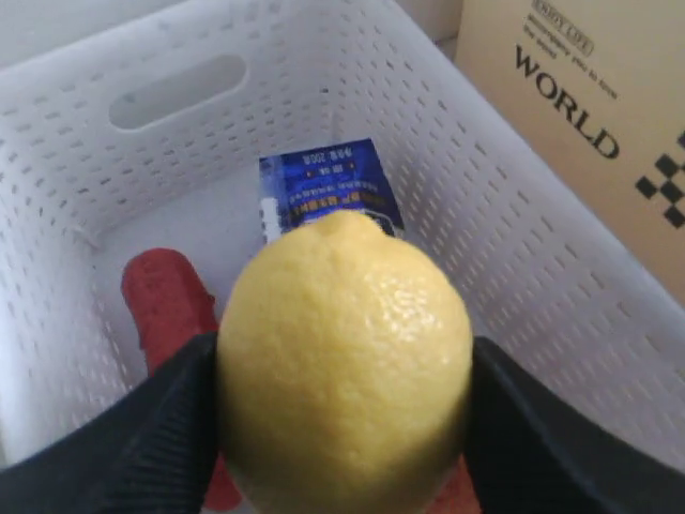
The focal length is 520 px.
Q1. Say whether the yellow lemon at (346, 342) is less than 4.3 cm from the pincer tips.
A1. yes

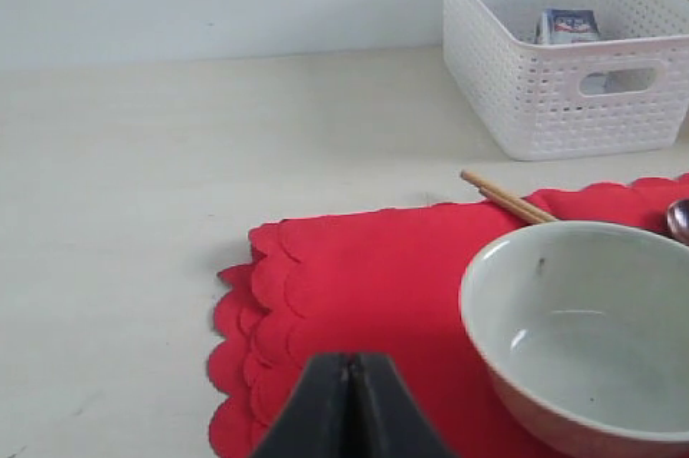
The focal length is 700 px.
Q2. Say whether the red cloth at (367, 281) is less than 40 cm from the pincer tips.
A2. yes

